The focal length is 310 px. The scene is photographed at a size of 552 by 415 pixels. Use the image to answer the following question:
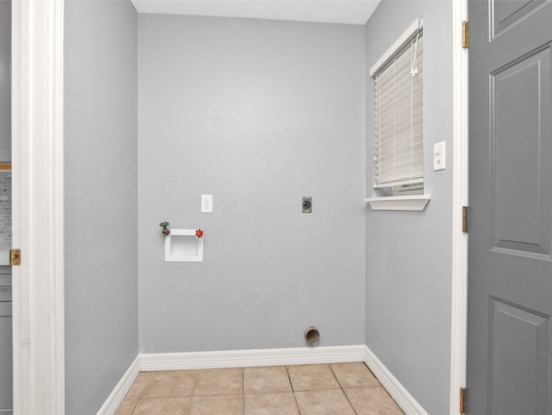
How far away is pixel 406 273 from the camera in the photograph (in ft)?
5.61

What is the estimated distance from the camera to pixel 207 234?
2.17 metres

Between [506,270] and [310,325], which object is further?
[310,325]

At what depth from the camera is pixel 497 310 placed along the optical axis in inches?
45.2

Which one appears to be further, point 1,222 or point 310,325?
point 310,325

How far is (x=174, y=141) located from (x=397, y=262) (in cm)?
166

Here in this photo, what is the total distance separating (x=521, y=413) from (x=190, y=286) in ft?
5.96

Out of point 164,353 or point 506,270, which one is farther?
point 164,353

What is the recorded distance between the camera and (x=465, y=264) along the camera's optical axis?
1301 mm

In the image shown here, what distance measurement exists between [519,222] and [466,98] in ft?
1.79

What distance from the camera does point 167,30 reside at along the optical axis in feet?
6.97

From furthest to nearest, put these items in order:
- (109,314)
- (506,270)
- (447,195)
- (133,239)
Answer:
1. (133,239)
2. (109,314)
3. (447,195)
4. (506,270)

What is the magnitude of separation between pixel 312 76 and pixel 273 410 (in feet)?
7.08

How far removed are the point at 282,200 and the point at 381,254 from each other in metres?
0.76

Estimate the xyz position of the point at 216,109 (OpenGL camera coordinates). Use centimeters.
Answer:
(-42, 69, -216)

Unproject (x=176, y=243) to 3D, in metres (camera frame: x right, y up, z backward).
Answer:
(-0.71, -0.25, -2.17)

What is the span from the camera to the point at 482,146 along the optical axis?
3.93ft

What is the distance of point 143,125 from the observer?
2.11m

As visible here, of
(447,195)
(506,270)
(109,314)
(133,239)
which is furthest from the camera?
(133,239)

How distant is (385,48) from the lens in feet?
6.39

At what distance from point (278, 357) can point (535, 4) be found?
224 centimetres

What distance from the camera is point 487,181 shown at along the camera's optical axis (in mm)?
1176

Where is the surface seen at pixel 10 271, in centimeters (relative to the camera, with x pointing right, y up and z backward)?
(-117, -28, -133)
